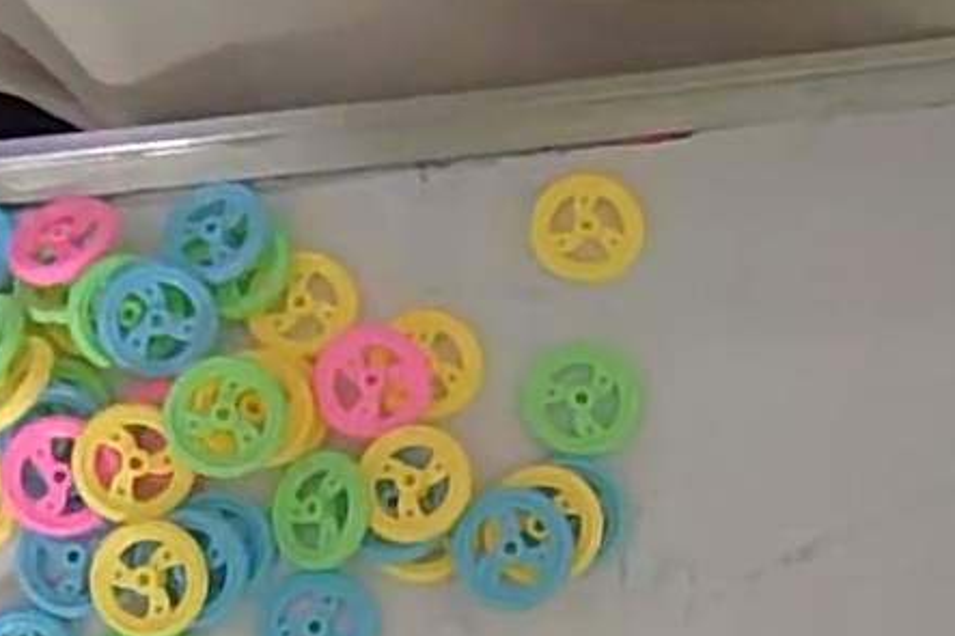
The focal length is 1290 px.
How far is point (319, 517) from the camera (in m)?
0.325
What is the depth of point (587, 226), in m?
0.345
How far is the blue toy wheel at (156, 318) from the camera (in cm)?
33.5
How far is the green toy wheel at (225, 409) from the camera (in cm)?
31.9
